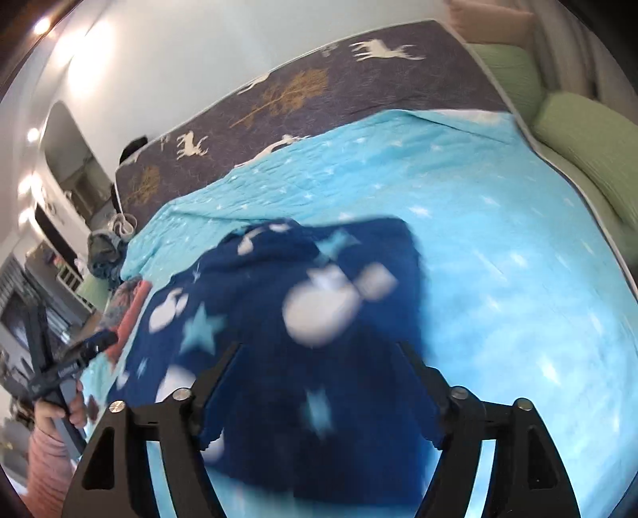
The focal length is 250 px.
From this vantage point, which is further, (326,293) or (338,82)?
(338,82)

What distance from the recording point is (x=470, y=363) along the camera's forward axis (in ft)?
0.537

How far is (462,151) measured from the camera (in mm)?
465

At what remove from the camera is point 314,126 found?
0.654 meters

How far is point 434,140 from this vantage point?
1.631 feet

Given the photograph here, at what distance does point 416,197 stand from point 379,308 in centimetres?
23.9

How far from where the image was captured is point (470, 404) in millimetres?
64

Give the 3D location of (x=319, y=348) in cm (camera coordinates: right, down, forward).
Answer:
(0.0, 5.2, 18.0)

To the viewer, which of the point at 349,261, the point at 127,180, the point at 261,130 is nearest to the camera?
the point at 349,261

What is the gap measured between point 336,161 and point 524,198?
440 mm

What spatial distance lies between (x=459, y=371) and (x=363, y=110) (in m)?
0.713

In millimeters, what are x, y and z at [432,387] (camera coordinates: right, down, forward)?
(41, 39, 76)

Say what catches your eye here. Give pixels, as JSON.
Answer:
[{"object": "garment", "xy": [279, 319]}]

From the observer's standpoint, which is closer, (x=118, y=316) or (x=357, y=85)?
(x=118, y=316)

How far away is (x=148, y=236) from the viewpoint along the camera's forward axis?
0.899 metres

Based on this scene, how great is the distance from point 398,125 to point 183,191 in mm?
871

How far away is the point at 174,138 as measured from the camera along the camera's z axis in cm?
90.1

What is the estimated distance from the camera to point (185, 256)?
63.0cm
